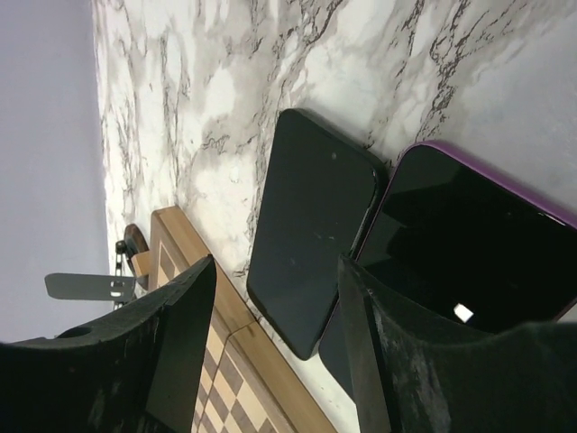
**Should you shift left or right to be lined up with the purple phone seen at x=468, y=244?**
right

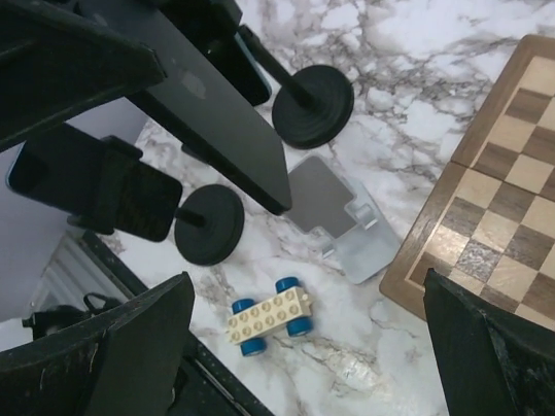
**Should you shift left or right to be lined up with the toy car seen at x=267, y=315?**
left

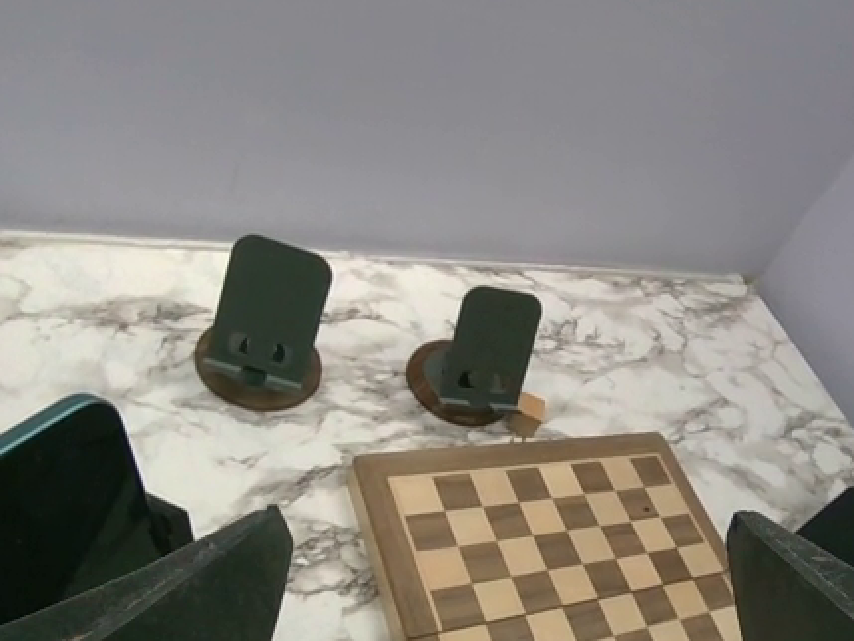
**Should you shift left or right to be lined up with the teal-edged phone seen at x=16, y=524?**
left

